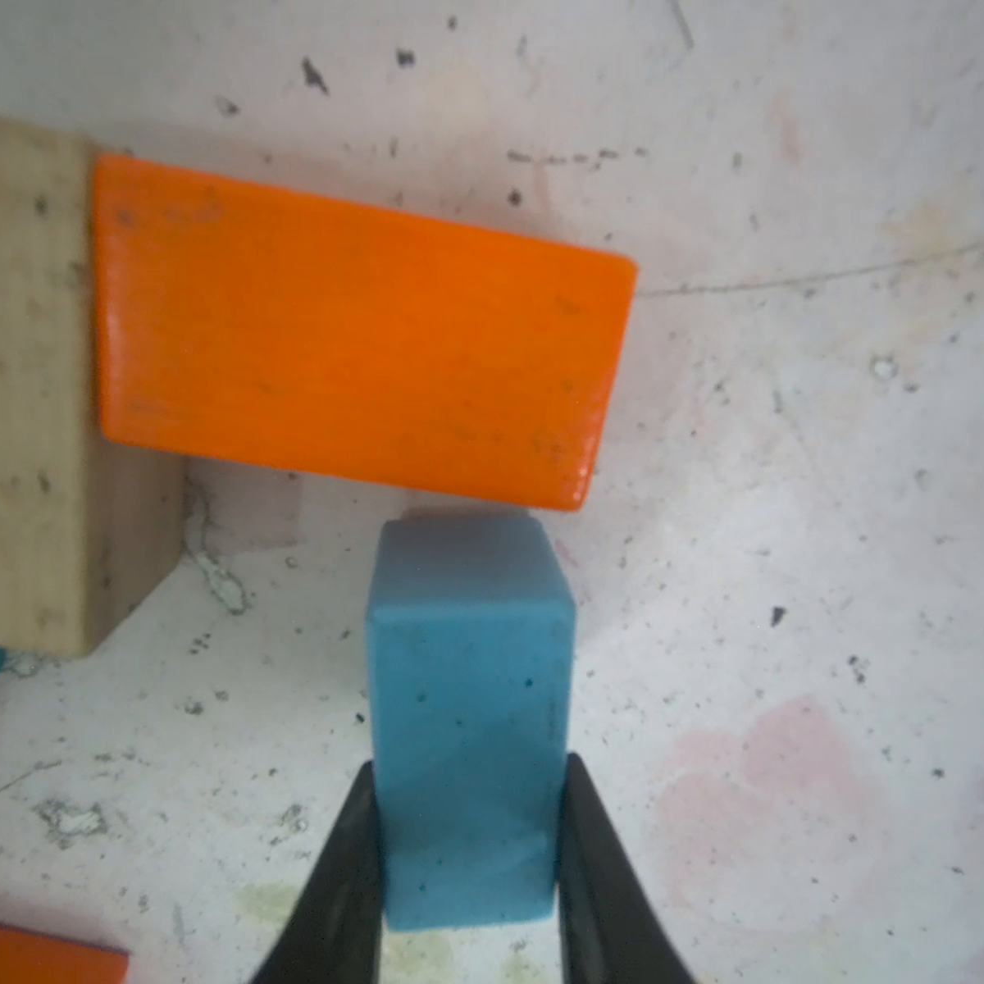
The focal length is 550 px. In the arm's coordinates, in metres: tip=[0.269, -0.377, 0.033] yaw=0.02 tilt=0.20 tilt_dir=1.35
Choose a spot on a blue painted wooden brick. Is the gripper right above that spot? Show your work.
Blue painted wooden brick: at (466, 732)
Going straight down, the gripper lands at: (467, 715)
Gap right in the image ≈ -0.002 m
Gap up in the image ≈ 0.023 m (as if seen from straight overhead; perspective puts the point's pixel below the landing spot)
Image right, in the arm's axes = (cos(yaw), sin(yaw)) = (cos(0.02), sin(0.02)) = (1.000, 0.020)
Image up, in the arm's axes = (-sin(yaw), cos(yaw)) = (-0.020, 1.000)
Move = gap right × image right + gap up × image up = -0.002 × (1.000, 0.020) + 0.023 × (-0.020, 1.000) = (-0.002, 0.023) m
Goal = tip + move = (0.269, -0.377) + (-0.002, 0.023) = (0.267, -0.354) m
Length of the move = √((-0.002)² + 0.023²) = 0.023 m
Lined up (within 0.02 m)? 0.023 ≥ 0.02, so no
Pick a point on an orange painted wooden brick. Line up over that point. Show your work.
Orange painted wooden brick: at (360, 334)
Going straight down, the gripper lands at: (467, 715)
Gap right in the image ≈ -0.014 m
Gap up in the image ≈ 0.072 m
Image right, in the arm's axes = (cos(yaw), sin(yaw)) = (cos(0.02), sin(0.02)) = (1.000, 0.020)
Image up, in the arm's axes = (-sin(yaw), cos(yaw)) = (-0.020, 1.000)
Move = gap right × image right + gap up × image up = -0.014 × (1.000, 0.020) + 0.072 × (-0.020, 1.000) = (-0.015, 0.072) m
Goal = tip + move = (0.269, -0.377) + (-0.015, 0.072) = (0.254, -0.305) m
Length of the move = √((-0.015)² + 0.072²) = 0.074 m
Lined up already (within 0.02 m)? 0.074 ≥ 0.02, so no
